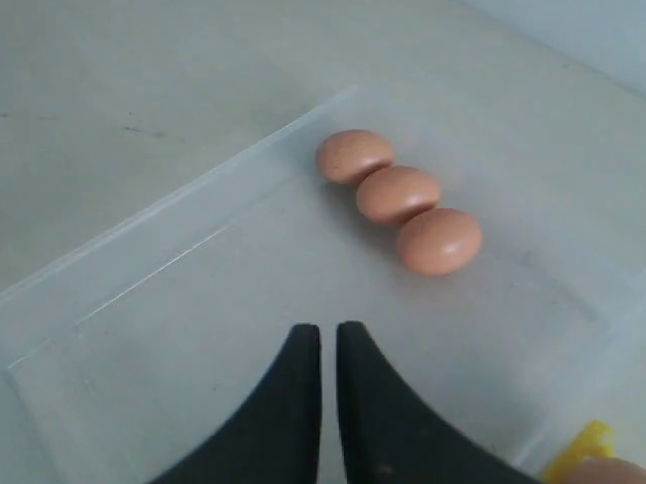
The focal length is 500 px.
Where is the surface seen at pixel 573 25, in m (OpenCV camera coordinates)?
(0.224, -0.194, 0.446)

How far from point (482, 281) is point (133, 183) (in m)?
0.273

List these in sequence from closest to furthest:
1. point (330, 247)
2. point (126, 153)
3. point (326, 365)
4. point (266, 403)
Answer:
point (266, 403), point (326, 365), point (330, 247), point (126, 153)

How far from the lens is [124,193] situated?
388mm

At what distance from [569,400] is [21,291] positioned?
0.360 meters

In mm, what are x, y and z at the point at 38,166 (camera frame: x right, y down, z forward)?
(-228, -61, 401)

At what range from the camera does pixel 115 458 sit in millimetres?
292

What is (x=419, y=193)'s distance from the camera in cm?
33.8

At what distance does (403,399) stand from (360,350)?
0.019 meters

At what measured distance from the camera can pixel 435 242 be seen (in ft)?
1.037

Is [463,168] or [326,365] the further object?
[463,168]

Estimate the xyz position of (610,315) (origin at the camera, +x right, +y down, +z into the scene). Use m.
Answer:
(0.191, 0.049, 0.340)

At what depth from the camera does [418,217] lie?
33.1cm

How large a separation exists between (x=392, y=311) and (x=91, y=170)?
0.856ft

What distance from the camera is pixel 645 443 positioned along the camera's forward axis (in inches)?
11.78

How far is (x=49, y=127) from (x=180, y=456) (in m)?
0.296

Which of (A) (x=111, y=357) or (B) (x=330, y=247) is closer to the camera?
(A) (x=111, y=357)

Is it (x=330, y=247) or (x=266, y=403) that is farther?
(x=330, y=247)

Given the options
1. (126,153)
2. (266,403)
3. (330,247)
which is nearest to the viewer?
(266,403)

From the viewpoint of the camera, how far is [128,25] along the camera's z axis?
1.636 feet

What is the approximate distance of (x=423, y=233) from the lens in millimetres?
321

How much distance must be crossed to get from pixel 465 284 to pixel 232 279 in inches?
6.37

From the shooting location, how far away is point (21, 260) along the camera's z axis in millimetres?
356
